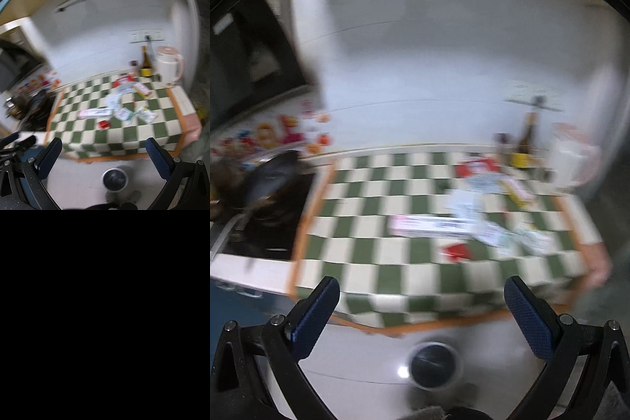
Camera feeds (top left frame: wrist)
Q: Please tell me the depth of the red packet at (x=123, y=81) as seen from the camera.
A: 70.4 centimeters
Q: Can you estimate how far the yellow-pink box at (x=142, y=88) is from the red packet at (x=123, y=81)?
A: 17.8 centimeters
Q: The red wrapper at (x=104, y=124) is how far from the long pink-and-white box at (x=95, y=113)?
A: 9.2 centimeters
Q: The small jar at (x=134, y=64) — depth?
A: 63.4 centimeters
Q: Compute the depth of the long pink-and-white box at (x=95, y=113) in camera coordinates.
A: 57.0 centimeters
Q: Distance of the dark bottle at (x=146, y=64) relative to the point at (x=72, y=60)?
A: 54.7 centimeters
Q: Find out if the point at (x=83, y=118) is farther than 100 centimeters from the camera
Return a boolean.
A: false
